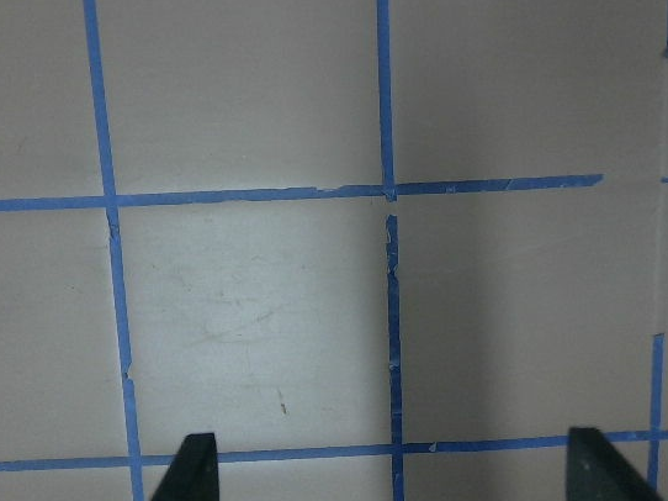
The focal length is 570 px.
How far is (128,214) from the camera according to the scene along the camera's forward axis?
494 mm

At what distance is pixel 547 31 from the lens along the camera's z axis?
47.1 centimetres

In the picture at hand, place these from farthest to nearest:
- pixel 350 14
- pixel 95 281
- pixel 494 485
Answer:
pixel 494 485
pixel 95 281
pixel 350 14

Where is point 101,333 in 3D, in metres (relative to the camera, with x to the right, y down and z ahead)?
(-0.206, 0.074, 0.511)

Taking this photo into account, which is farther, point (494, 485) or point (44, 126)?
point (494, 485)

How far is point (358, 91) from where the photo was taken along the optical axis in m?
0.478

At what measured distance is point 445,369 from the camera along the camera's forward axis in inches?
20.41

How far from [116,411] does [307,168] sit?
0.279 m

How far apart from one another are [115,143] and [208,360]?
20.5cm

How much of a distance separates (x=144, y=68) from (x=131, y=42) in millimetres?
23

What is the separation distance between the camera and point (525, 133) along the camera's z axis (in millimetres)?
484

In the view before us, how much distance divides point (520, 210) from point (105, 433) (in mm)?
423

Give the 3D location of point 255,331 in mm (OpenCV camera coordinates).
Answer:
(-70, 72, 512)

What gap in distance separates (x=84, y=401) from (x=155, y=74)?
29.6 centimetres

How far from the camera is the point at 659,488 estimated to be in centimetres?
53.9

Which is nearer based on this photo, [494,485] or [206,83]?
[206,83]

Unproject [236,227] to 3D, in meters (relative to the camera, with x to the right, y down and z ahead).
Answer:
(-0.085, -0.020, 0.496)

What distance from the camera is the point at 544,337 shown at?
0.514 meters

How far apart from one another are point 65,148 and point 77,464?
0.286m

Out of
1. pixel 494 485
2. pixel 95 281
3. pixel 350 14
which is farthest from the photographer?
pixel 494 485

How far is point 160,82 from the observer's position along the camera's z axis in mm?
476

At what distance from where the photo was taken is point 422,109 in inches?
18.92

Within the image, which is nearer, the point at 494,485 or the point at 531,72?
the point at 531,72
